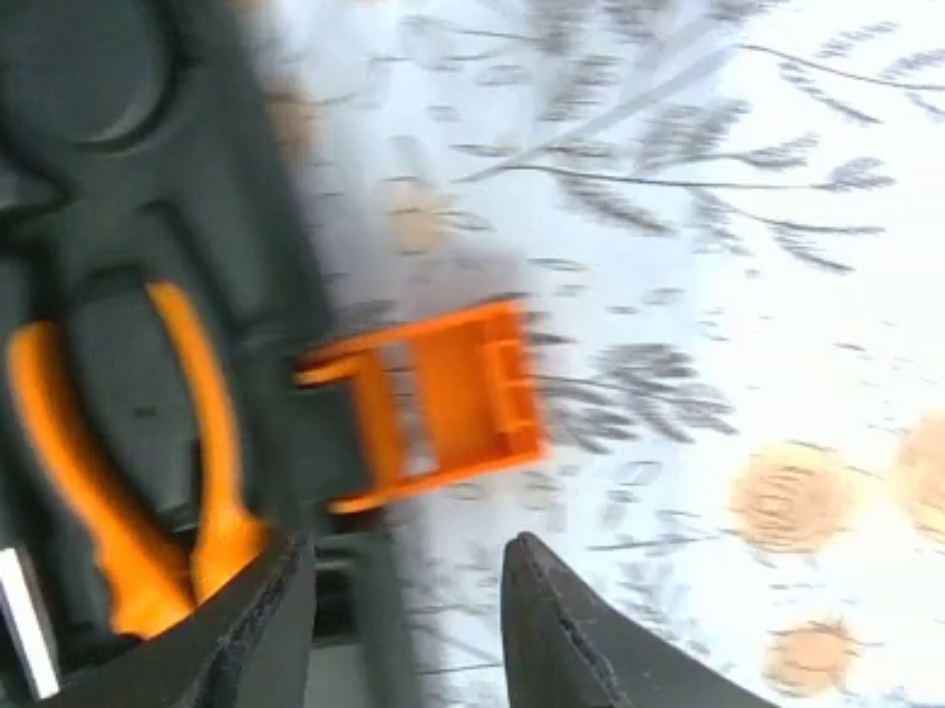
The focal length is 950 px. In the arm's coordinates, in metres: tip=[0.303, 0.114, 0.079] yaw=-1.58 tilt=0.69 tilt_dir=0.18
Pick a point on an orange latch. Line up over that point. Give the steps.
Orange latch: pixel (479, 416)
Where the gripper would land: (452, 467)
Offset right in the picture ≈ 0.006 m
Offset up in the picture ≈ 0.010 m
Picture right, in the arm's axes = (cos(yaw), sin(yaw)) = (cos(-1.58), sin(-1.58)) = (-0.009, -1.000)
Picture up, in the arm's axes = (-sin(yaw), cos(yaw)) = (1.000, -0.009)
Move = offset right * picture right + offset up * picture up = 0.006 * (-0.009, -1.000) + 0.010 * (1.000, -0.009) = (0.010, -0.006) m
Target = tip + move = (0.303, 0.114) + (0.010, -0.006) = (0.313, 0.108) m
Length of the move = sqrt(0.010^2 + (-0.006)^2) = 0.012 m
Lined up already (within 0.02 m)? 0.012 < 0.02, so yes
